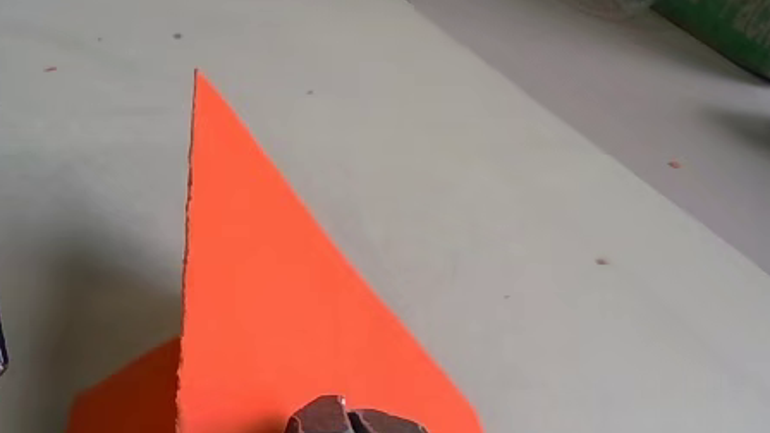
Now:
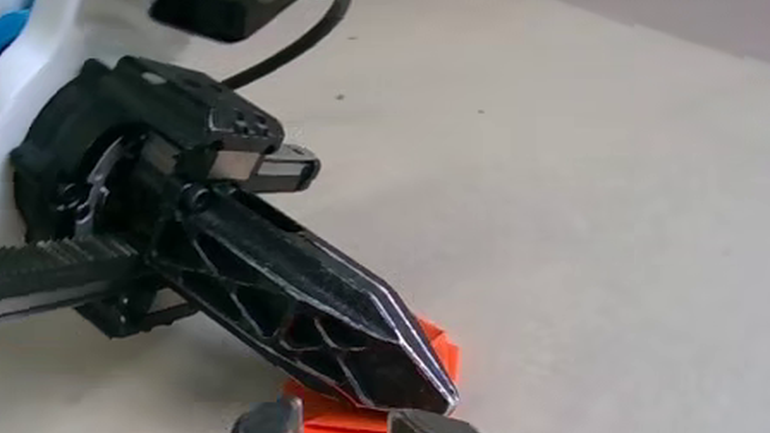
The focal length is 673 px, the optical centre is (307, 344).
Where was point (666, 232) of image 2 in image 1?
[458, 262]
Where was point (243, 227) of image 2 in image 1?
moved
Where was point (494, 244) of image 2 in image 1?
hidden
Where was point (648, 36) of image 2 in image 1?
[487, 71]
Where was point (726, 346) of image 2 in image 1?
[484, 386]
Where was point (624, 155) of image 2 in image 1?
[439, 177]
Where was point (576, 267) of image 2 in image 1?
[368, 277]
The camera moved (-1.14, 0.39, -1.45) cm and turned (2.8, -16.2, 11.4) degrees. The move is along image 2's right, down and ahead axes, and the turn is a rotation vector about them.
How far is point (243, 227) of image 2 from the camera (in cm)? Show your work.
Match in image 1: it moved, so can't triangulate
Estimated depth ~ 14.6 cm
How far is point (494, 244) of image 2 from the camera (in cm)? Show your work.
Match in image 1: hidden, so can't triangulate
Estimated depth ~ 19.3 cm
